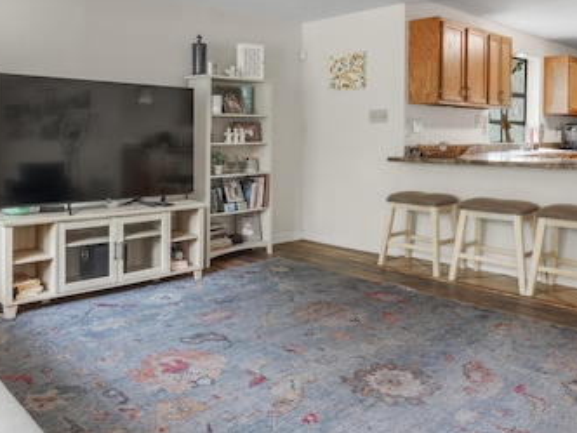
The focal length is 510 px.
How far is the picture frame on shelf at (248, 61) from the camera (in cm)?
471.7
